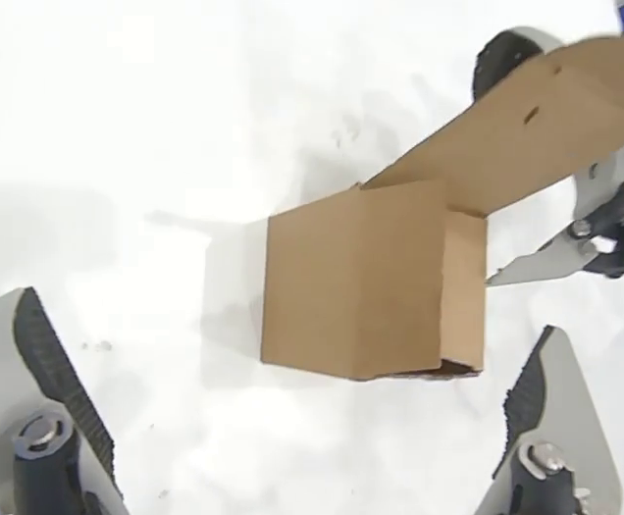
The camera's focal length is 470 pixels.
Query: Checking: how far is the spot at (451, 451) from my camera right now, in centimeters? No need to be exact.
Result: Roughly 33 centimeters.
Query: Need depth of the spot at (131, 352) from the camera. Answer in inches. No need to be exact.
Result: Roughly 8 inches.
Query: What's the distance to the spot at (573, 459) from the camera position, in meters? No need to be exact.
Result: Roughly 0.08 meters.
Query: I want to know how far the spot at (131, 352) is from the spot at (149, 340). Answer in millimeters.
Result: Roughly 10 millimeters.
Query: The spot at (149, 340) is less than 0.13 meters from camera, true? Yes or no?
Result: No.
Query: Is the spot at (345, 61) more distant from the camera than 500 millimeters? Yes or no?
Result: No.
